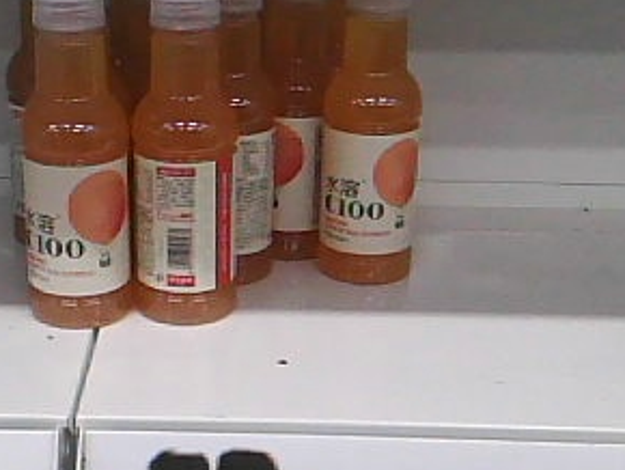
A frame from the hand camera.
[INFO] distance camera to pixel column 143, row 268: 64.3 cm
[INFO] pixel column 563, row 333 vs pixel column 432, row 208 farther: Pixel column 432, row 208
[INFO] depth at pixel column 279, row 410: 56.4 cm
[INFO] estimated depth of pixel column 119, row 415: 55.1 cm
[INFO] straight-line distance pixel column 279, row 410 to pixel column 119, row 415: 8.4 cm
[INFO] depth to pixel column 505, row 386: 60.1 cm
[INFO] depth reading for pixel column 289, row 369: 60.6 cm
[INFO] 3D dist pixel column 563, row 333 to pixel column 505, row 386: 8.5 cm
